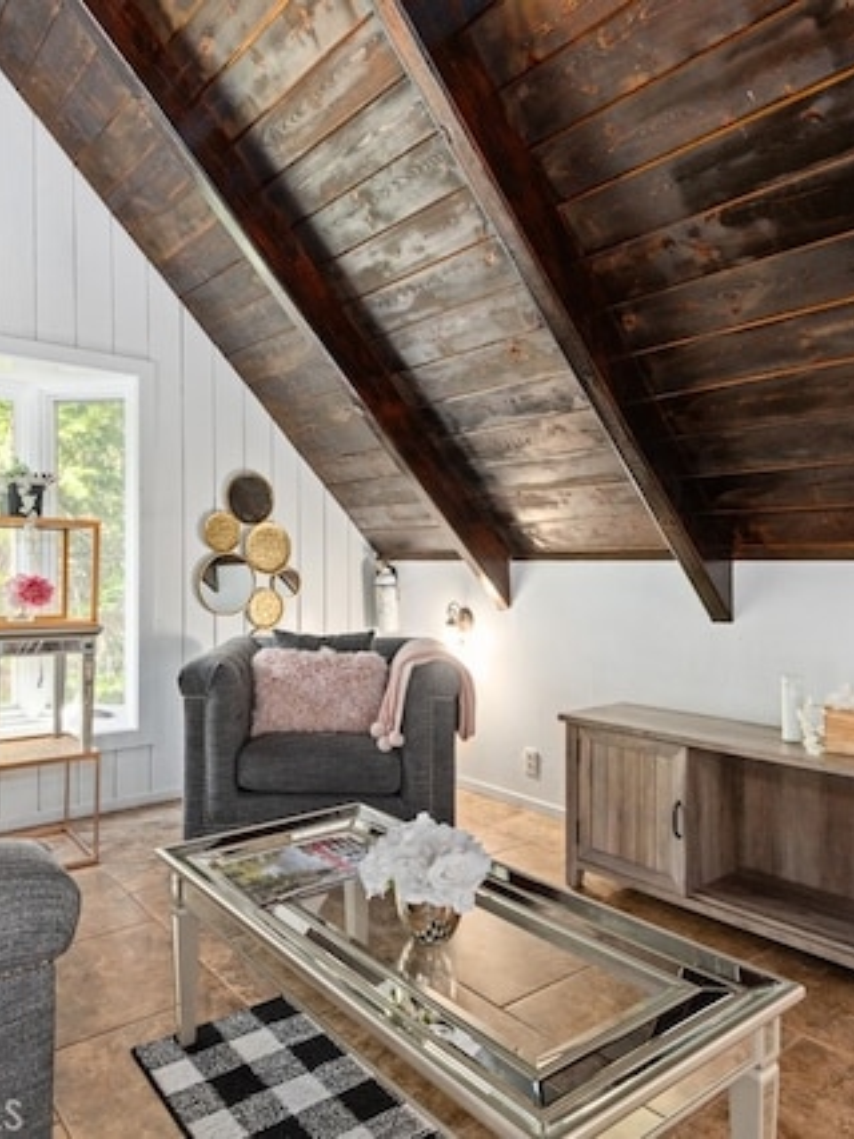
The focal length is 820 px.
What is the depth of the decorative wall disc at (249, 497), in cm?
395.1
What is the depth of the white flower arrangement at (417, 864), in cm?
162.6
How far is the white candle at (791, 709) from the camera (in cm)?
248.6
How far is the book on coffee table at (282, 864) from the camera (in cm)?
196.3
